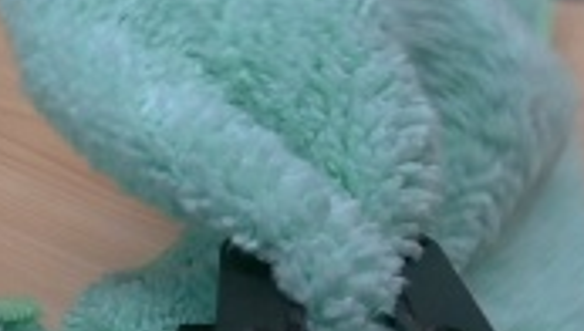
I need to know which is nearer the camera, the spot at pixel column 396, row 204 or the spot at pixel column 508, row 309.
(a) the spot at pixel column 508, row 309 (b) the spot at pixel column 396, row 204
b
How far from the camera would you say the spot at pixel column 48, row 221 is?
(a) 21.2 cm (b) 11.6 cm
a
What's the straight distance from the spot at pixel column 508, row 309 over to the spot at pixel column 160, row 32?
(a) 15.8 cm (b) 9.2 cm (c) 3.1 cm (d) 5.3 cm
b
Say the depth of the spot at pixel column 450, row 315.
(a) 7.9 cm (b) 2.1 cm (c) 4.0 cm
a
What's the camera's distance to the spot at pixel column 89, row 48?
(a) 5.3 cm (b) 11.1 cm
b
